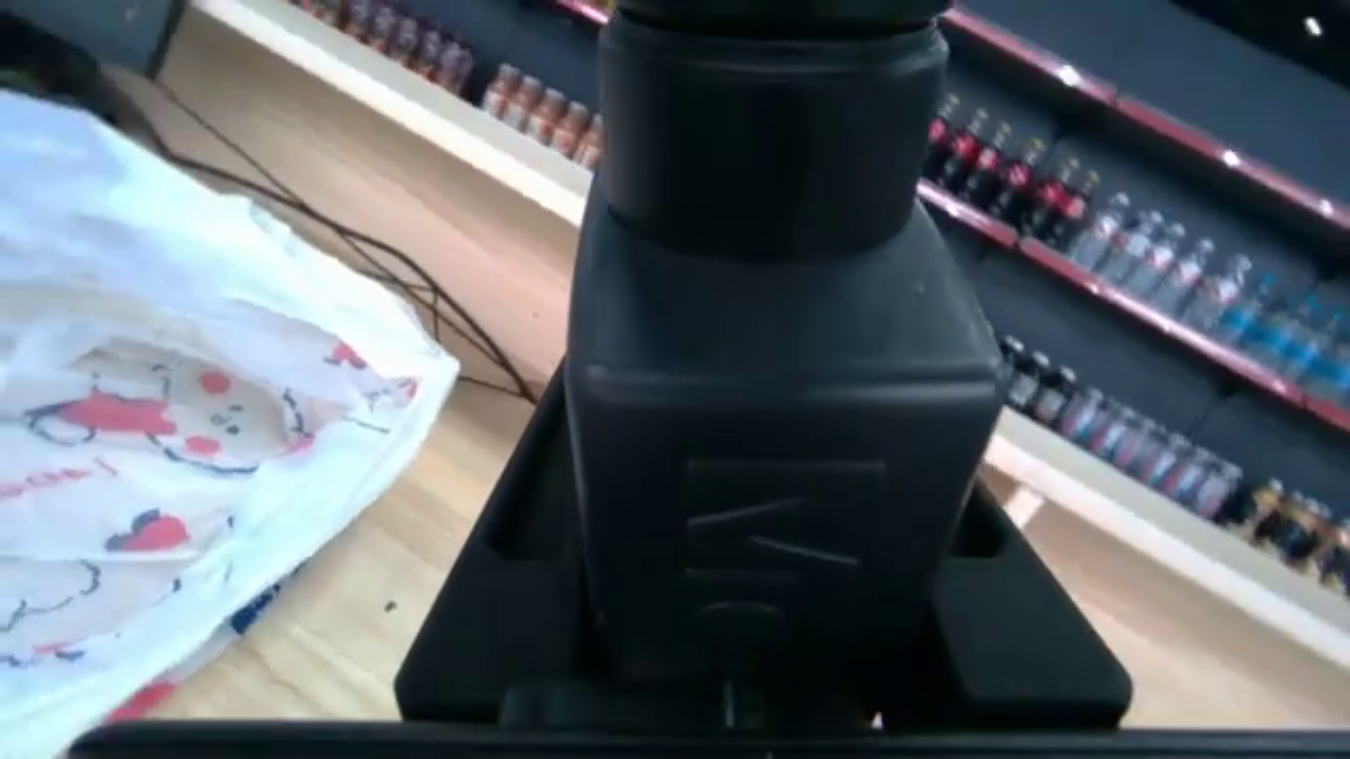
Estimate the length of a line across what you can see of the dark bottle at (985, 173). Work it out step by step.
Actual span ~ 25.6 cm
Edges: (970, 203), (1010, 128)
Span in pixels = sqrt((1010 - 970)**2 + (203 - 128)**2) = 85 px
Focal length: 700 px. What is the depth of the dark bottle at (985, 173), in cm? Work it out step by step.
Distance from the camera = focal length * actual span / span in pixels = 700 * 25.6 / 85 = 210.8 cm
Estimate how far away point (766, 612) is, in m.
0.071
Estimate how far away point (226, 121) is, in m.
0.624
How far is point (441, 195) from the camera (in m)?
0.599
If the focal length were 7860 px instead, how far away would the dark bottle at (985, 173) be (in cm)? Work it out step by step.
Distance from the camera = focal length * actual span / span in pixels = 7860 * 25.6 / 85 = 2367.2 cm
